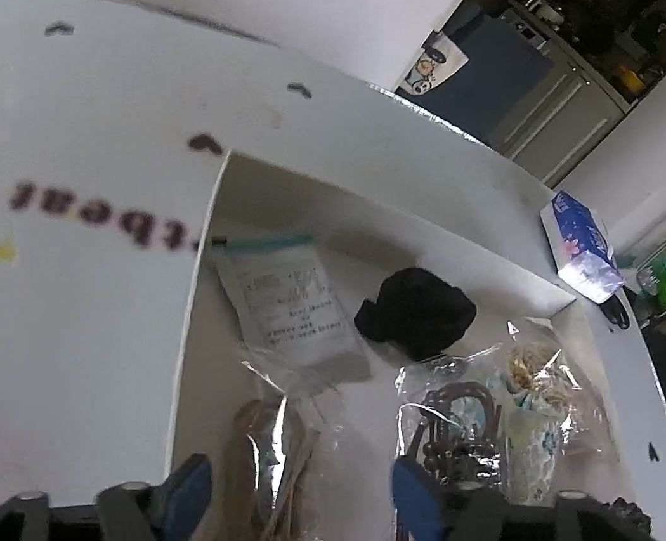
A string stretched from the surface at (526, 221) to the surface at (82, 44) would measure 52.7 centimeters.
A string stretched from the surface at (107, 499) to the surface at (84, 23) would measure 48.1 centimeters.
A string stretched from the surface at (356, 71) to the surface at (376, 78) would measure 6.5 centimeters.
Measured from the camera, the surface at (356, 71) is 135.7 centimeters away.
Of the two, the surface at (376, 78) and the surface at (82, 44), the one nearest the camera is the surface at (82, 44).
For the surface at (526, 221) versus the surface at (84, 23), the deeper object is the surface at (526, 221).
